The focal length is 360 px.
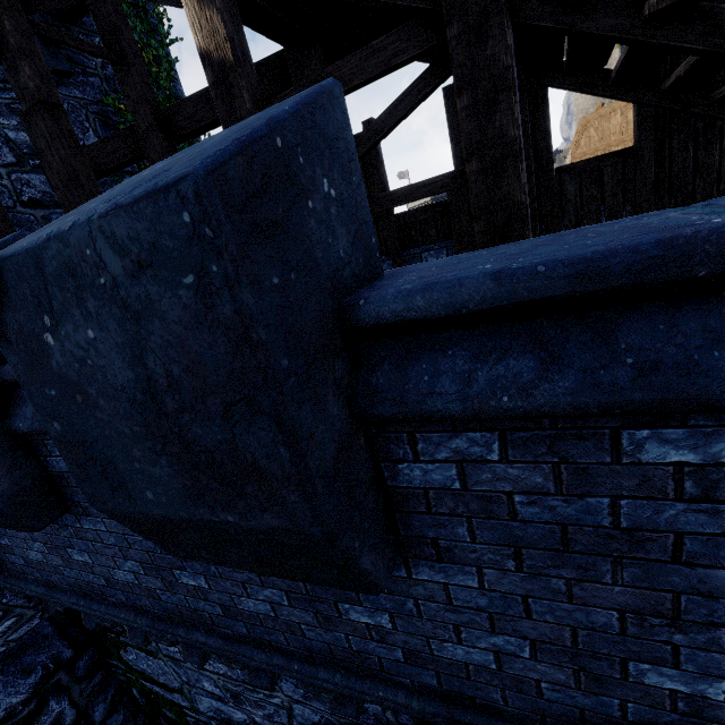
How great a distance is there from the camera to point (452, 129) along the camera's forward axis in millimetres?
4445

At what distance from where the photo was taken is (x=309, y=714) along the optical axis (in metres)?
4.11

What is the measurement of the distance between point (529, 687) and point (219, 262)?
2557mm

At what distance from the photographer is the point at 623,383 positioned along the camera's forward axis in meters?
1.15

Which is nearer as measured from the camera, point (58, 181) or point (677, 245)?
point (677, 245)

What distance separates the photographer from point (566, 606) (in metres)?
1.64

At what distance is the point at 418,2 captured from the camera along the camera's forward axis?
7.80 feet

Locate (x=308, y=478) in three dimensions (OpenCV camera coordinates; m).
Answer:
(-0.18, 0.39, 1.21)

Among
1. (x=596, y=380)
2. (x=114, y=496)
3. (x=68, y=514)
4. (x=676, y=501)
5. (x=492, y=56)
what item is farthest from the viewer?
(x=68, y=514)

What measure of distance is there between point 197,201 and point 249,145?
313mm

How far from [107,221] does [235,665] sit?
4101 mm

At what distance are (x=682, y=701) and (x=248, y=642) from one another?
9.04 ft

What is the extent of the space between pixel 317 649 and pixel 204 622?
1.13 meters

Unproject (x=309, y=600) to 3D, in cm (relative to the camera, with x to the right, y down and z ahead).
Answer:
(-34, 155, 236)

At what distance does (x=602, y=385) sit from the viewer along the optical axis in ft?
3.85

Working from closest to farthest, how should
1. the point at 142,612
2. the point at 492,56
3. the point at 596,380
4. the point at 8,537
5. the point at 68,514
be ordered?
the point at 596,380 < the point at 492,56 < the point at 68,514 < the point at 142,612 < the point at 8,537

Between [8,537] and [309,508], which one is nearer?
[309,508]

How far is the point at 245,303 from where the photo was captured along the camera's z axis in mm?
1028

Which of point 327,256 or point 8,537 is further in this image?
point 8,537

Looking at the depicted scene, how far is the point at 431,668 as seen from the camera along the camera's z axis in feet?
7.14

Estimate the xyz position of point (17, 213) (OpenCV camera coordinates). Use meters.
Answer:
(-5.44, -2.35, 5.72)

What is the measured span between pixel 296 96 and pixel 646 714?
10.9ft

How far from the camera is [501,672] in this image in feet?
6.45
